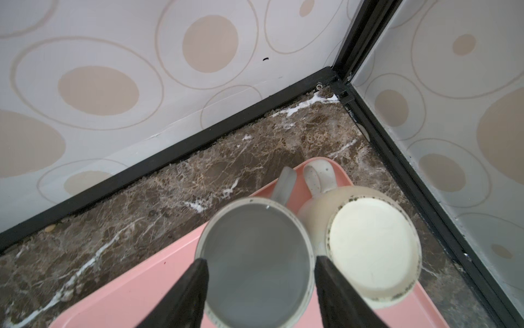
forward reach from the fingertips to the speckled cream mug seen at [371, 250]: 27 mm
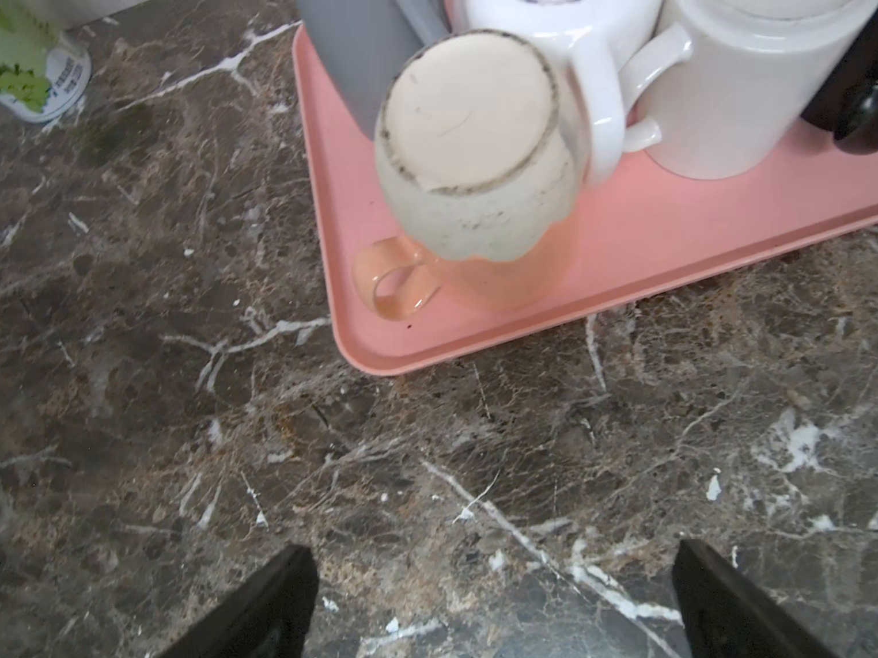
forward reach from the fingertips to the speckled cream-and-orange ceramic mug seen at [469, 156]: 92 mm
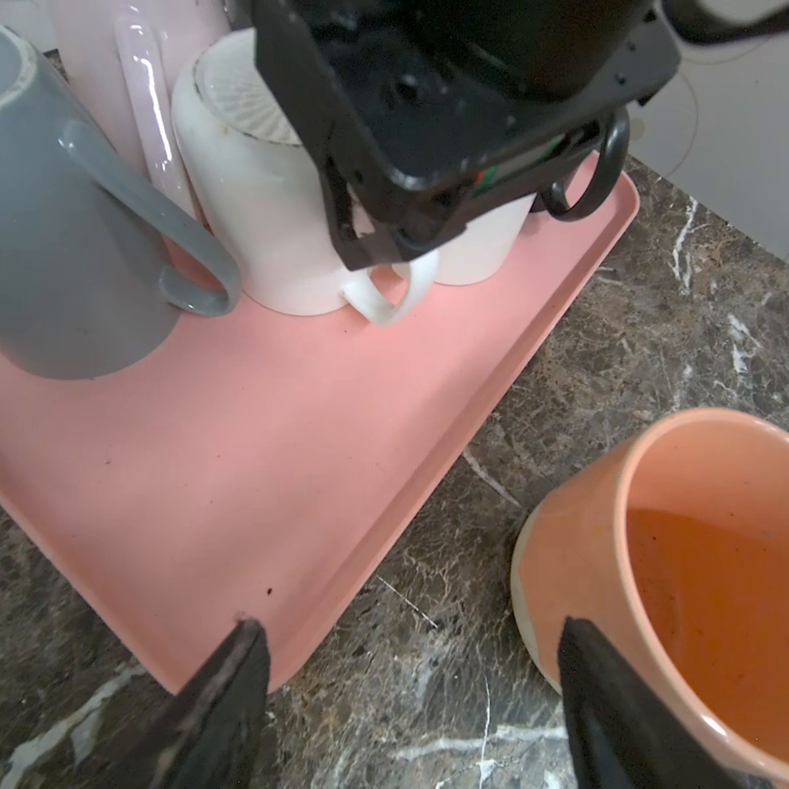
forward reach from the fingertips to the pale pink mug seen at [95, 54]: 156 mm
